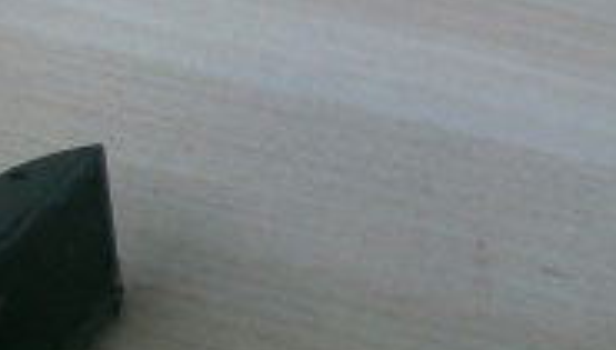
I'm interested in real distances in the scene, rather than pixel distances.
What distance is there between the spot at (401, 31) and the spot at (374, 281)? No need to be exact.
4 cm

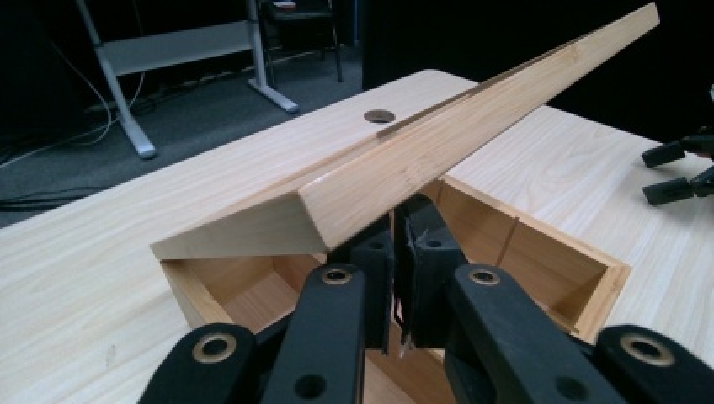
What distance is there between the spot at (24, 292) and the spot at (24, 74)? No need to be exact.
161 cm

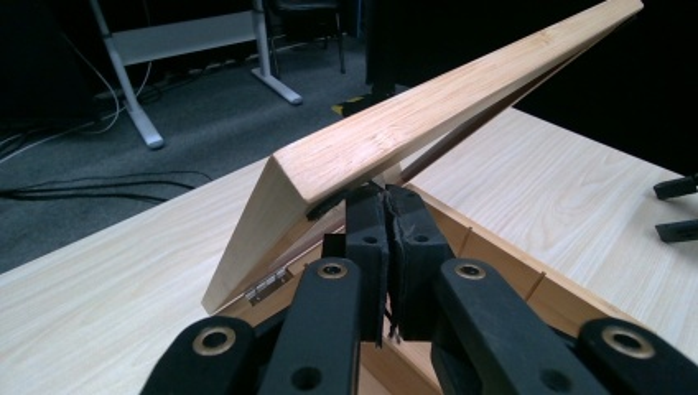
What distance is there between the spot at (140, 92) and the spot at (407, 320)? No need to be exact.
229 cm

